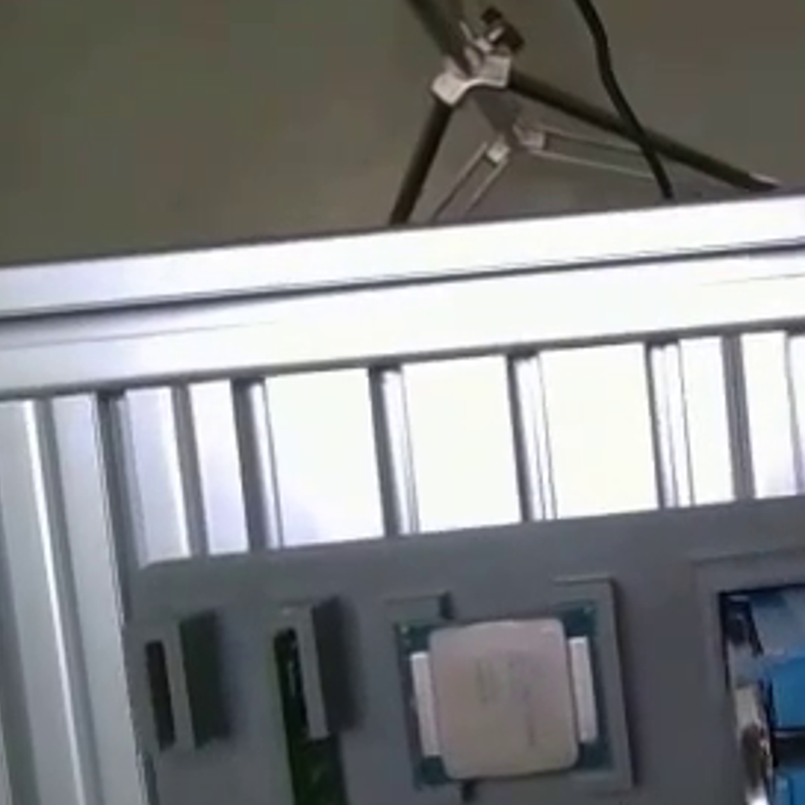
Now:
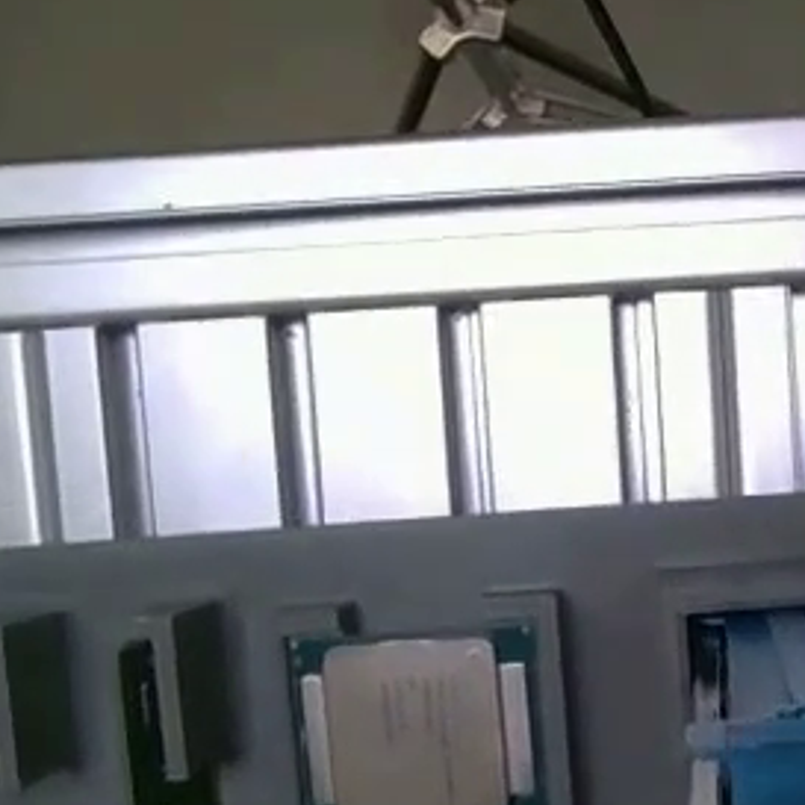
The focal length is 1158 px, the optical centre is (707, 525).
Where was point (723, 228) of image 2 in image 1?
[734, 286]
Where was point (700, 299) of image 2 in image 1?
[716, 343]
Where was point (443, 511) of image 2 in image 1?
[516, 518]
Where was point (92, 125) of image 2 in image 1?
[115, 166]
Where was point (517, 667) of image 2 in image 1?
[582, 641]
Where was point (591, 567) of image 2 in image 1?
[637, 559]
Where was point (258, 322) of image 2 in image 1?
[361, 372]
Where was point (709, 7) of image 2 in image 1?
[694, 38]
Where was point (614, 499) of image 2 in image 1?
[652, 505]
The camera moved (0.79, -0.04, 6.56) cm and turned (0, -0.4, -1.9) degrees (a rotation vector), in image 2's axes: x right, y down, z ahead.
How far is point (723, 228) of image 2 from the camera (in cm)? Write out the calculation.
In image 1: (734, 286)
Lens distortion: small
With the camera's turn undone = (734, 286) rotated by (0, 0.4, 1.9) degrees = (750, 287)
Parallax in y = 287 - 228 = 59 px
Pixels from centre = 287 - 525 = -238 px
Depth = (focal length * move down - pixels from centre * move ahead) / parallax = (1158 * (-0.04) - (-238) * 6.56) / 59 = (-46.32 - (-1561.28)) / 59 = 1514.96 / 59 = 25.7 cm
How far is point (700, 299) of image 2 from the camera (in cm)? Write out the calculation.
In image 1: (716, 343)
Lens distortion: small
With the camera's turn undone = (716, 343) rotated by (0, 0.4, 1.9) degrees = (730, 344)
Parallax in y = 344 - 299 = 45 px
Pixels from centre = 344 - 525 = -181 px
Depth = (focal length * move down - pixels from centre * move ahead) / parallax = (1158 * (-0.04) - (-181) * 6.56) / 45 = (-46.32 - (-1187.36)) / 45 = 1141.04 / 45 = 25.4 cm
